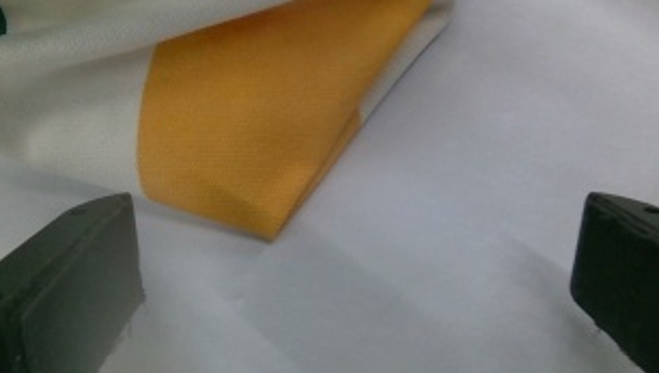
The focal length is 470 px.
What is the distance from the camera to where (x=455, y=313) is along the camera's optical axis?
0.365ft

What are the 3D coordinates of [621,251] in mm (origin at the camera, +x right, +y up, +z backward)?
(48, -11, -79)

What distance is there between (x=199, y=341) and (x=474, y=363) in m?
0.065

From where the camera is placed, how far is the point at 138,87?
114 mm

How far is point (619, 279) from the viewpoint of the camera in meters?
0.080

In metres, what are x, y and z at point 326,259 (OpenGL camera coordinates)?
(-0.001, -0.019, -0.120)

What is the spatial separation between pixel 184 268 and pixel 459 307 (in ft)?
0.231

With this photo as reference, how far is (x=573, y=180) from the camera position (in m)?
0.122

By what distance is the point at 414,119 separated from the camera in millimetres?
134

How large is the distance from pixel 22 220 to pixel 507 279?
0.440 ft

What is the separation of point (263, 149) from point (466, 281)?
0.194ft

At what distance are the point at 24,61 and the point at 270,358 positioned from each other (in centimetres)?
8.7

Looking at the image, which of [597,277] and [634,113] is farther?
[634,113]

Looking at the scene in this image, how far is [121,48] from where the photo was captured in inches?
3.91

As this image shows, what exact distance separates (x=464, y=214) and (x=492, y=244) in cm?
1.0

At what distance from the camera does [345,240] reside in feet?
0.398

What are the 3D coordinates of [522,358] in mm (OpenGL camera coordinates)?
(43, -38, -106)

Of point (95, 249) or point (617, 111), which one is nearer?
point (95, 249)

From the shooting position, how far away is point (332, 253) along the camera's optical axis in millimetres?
120

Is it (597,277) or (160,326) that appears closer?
(597,277)

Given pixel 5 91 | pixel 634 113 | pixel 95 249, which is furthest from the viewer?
pixel 634 113

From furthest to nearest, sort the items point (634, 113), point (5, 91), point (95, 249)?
point (634, 113) > point (5, 91) > point (95, 249)

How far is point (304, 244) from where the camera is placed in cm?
12.2
